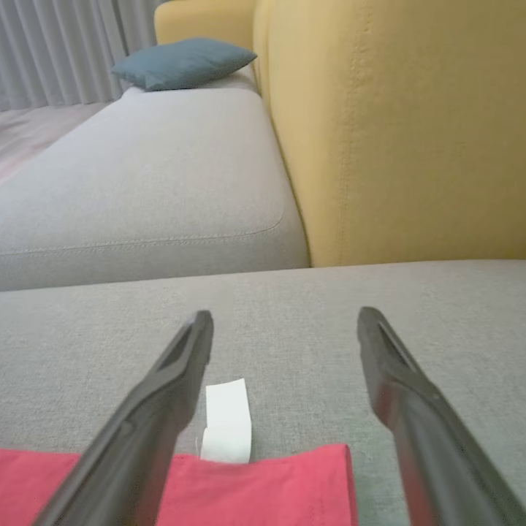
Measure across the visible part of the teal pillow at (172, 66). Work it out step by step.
True size: about 53.6 cm
Edge pixels: (120, 77), (251, 51)
Size in the image = sqrt((251 - 120)^2 + (77 - 51)^2) = 134 px
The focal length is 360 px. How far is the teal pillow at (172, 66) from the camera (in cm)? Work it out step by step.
Distance from the camera = focal length * true size / size in the image = 360 * 53.6 / 134 = 144.0 cm
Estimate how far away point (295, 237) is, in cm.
54.5
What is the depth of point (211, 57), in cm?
139.4
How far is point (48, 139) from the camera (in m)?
2.23
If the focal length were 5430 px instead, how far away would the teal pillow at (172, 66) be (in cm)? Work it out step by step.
Distance from the camera = focal length * true size / size in the image = 5430 * 53.6 / 134 = 2172.0 cm
